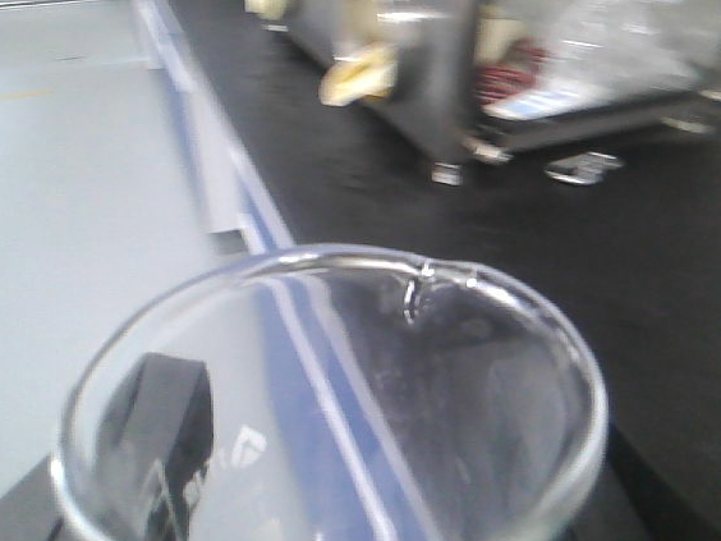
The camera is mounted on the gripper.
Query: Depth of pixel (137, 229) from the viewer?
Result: Around 200.6 cm.
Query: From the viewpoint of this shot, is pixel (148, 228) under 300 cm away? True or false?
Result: True.
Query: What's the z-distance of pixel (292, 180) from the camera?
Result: Around 74.0 cm.
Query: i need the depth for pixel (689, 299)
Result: Around 54.2 cm.
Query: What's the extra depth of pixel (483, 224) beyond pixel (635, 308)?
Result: Around 10.2 cm.
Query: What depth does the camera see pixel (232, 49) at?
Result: Around 110.3 cm.
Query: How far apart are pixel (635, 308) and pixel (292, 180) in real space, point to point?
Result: Around 39.7 cm.
